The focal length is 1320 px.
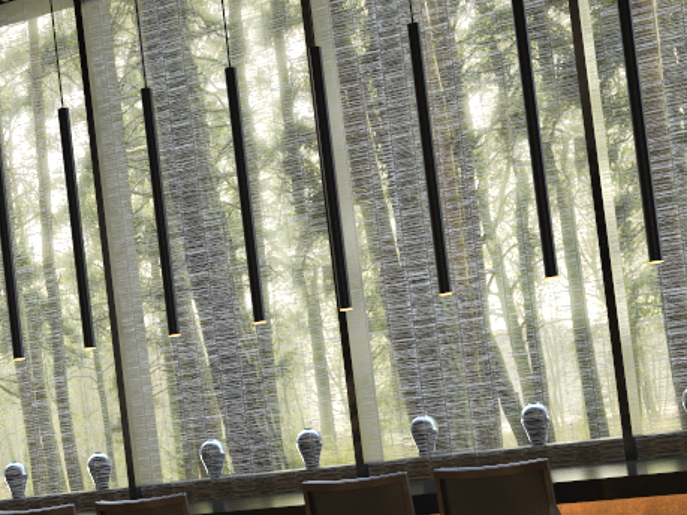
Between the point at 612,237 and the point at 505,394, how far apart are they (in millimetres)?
13442

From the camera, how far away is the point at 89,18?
330 inches

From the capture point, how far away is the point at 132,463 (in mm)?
7987

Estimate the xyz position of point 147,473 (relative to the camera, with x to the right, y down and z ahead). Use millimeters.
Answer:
(-1222, 1346, 8127)

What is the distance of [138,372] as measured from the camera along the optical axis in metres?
8.08

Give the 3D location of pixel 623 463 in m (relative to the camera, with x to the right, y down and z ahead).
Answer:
(1.32, 0.98, 6.30)

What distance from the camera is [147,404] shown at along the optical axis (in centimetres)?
805

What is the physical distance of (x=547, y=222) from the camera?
5978 millimetres

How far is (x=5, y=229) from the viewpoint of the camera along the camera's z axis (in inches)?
276

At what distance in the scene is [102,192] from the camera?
8184 mm

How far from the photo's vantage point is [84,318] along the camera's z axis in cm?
680

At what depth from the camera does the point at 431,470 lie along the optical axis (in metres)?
7.37

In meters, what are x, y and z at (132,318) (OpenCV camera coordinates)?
(-1.30, 0.37, 8.12)
